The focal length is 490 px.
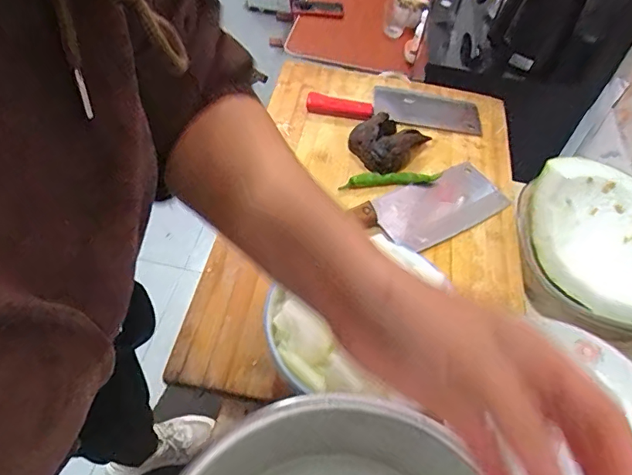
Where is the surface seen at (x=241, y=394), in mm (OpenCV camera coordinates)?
(-71, 150, 470)

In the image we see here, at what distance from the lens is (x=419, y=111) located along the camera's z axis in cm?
74.7

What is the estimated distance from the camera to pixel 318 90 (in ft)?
2.485

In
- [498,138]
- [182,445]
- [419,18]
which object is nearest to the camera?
[498,138]

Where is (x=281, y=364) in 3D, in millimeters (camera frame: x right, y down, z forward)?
(-29, 107, 417)

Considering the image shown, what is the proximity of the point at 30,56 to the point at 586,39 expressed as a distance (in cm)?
84.5

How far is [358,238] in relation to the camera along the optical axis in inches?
8.83

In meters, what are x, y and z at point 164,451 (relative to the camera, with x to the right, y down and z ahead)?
(-0.319, 0.452, 1.043)

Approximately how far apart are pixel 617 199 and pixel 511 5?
18.34 inches

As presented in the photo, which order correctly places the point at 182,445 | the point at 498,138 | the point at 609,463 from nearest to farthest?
the point at 609,463 → the point at 498,138 → the point at 182,445

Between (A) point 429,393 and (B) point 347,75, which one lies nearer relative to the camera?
(A) point 429,393

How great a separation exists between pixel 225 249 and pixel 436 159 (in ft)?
1.071

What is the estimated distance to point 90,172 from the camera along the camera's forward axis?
8.28 inches

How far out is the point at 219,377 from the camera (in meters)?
0.473

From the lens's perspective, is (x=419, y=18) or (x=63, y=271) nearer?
(x=63, y=271)

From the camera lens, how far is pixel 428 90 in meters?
0.772

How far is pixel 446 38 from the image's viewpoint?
1193 millimetres

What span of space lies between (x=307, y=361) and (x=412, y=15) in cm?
126.3

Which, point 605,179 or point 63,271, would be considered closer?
point 63,271

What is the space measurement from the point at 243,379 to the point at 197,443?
27.39 inches

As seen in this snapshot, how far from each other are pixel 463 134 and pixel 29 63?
2.053ft

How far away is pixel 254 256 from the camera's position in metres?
0.269

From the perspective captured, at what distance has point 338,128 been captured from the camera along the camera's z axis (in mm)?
720
